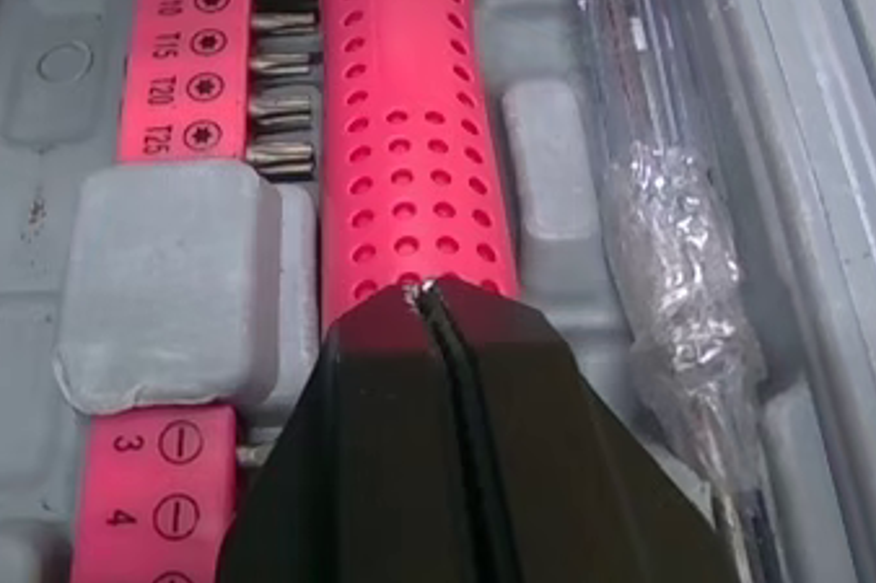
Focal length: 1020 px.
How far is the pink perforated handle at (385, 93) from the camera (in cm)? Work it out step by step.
Physical span ≈ 1.9 cm
Edges: (325, 102), (479, 81)
Apparent span = √((479 − 325)² + (102 − 81)²) = 155 px
Depth = focal length × physical span ÷ apparent span = 1020 × 1.9 ÷ 155 = 12.5 cm
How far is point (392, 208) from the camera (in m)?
0.12
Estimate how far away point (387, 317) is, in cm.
9.2
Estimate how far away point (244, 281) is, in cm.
11.5
